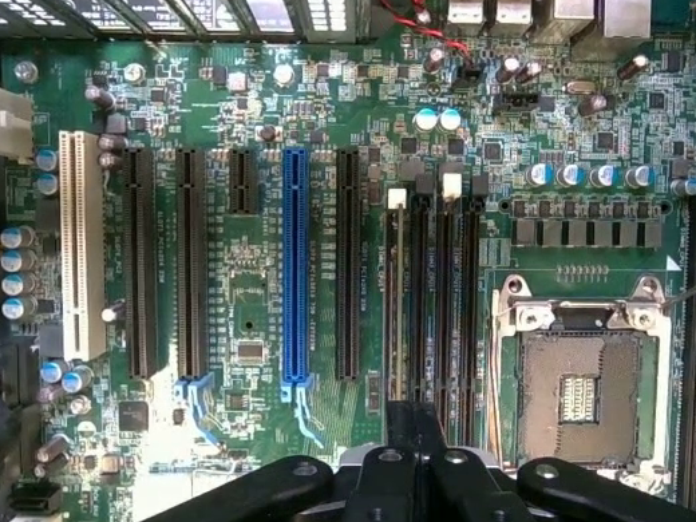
Please report the distance between the lens and the empty processor socket at pixel [580, 383]. [millimeters]
Answer:
about 211 mm
the point at [272, 225] further from lens than the point at [246, 11]
Answer:
yep
Can you tell how far the point at [479, 30] is from the camera (millimeters)?
Answer:
about 201 mm
Estimate, in the real 3D scene, the distance from the point at [371, 208] to the empty processor socket at pixel [580, 383]. [millimeters]
Answer:
about 111 mm
